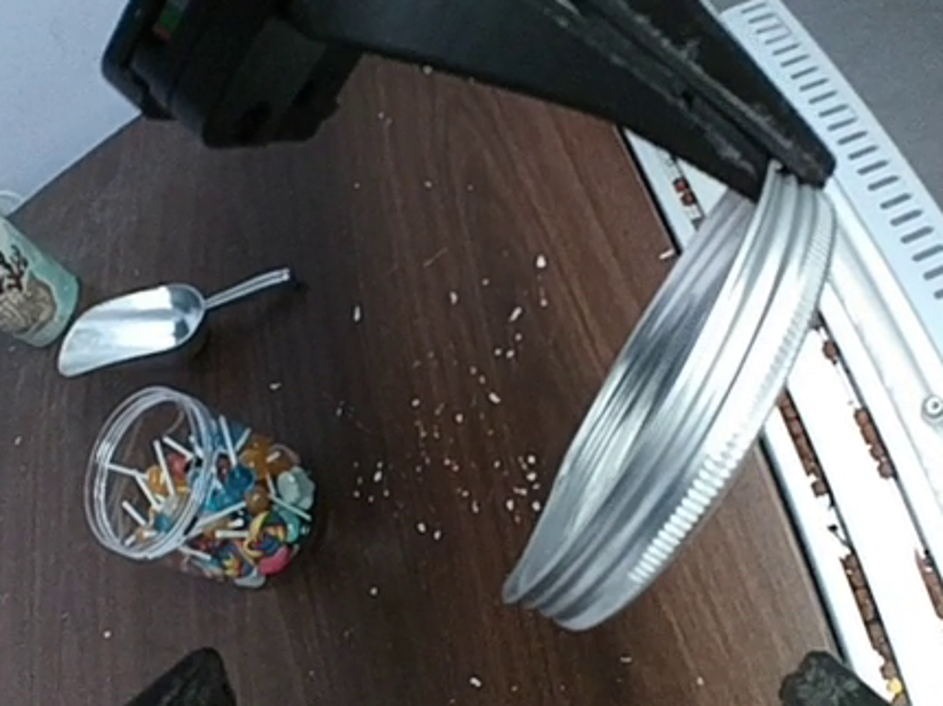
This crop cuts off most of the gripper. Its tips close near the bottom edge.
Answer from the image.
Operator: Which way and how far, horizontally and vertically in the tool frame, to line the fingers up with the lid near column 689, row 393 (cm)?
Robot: Move 2.0 centimetres right and 4.4 centimetres up.
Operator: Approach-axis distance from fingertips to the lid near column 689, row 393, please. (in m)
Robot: 0.010 metres forward.
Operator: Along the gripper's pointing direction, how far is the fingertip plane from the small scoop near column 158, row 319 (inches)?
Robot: 13.7 inches more.
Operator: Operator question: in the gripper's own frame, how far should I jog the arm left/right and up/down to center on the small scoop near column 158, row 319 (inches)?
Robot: You'd move 9.2 inches left and 4.0 inches down.
